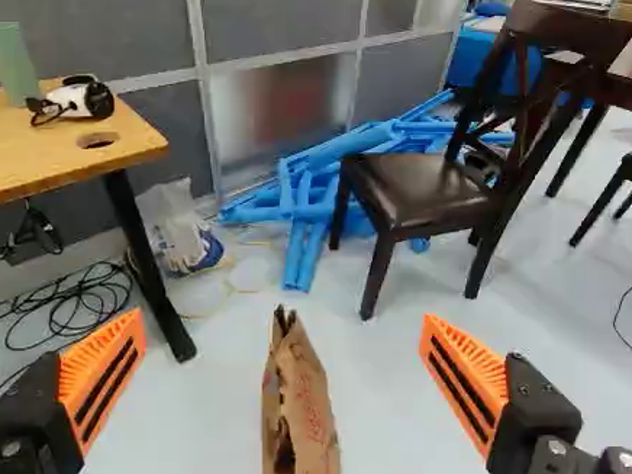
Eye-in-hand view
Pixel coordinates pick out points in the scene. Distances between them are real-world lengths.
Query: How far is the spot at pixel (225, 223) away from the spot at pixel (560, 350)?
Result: roughly 1.36 meters
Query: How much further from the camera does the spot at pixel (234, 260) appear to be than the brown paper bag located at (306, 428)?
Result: roughly 0.71 meters
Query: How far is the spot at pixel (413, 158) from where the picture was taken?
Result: roughly 1.27 meters
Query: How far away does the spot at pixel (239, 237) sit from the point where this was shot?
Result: roughly 1.54 meters
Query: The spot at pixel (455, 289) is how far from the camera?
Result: roughly 1.38 meters
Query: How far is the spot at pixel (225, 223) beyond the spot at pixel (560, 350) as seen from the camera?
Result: roughly 0.39 meters
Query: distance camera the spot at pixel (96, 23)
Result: roughly 0.99 meters
